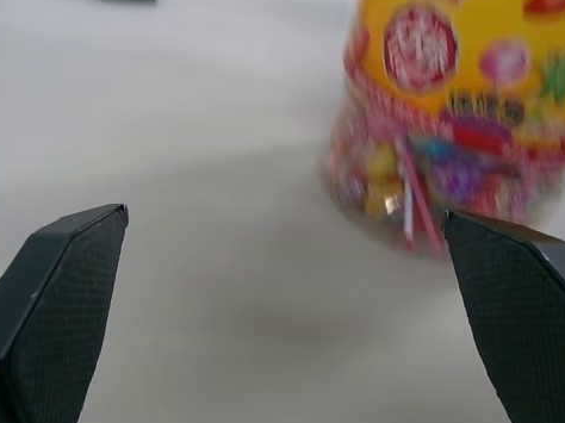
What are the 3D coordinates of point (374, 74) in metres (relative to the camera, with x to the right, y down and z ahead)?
(0.040, -0.060, 0.204)

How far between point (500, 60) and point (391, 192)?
8.1 centimetres

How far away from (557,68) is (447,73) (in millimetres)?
36

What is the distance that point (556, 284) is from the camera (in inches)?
2.75

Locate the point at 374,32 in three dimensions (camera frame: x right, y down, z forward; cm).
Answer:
(3.9, -7.5, 19.7)

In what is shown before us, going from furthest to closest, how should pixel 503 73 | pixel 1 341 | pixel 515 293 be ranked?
pixel 503 73
pixel 515 293
pixel 1 341

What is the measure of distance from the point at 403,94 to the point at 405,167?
1.49 inches

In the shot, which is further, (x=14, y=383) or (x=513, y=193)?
(x=513, y=193)

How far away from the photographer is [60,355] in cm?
6.6

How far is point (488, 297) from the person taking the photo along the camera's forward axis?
86 mm

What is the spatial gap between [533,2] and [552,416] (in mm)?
139

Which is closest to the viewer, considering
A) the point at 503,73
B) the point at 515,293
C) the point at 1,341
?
the point at 1,341

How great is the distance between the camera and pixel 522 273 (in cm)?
7.7

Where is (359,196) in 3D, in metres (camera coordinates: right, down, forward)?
(0.039, -0.008, 0.244)

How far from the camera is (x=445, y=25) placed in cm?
17.4

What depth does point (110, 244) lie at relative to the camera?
8.9cm

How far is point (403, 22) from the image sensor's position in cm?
18.4

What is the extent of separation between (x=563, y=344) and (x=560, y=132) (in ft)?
0.462

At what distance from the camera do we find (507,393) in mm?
79

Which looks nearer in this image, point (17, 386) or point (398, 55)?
point (17, 386)

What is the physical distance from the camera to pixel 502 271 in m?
0.082

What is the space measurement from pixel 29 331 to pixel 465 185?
0.196 m

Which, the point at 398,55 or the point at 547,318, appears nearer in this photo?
the point at 547,318
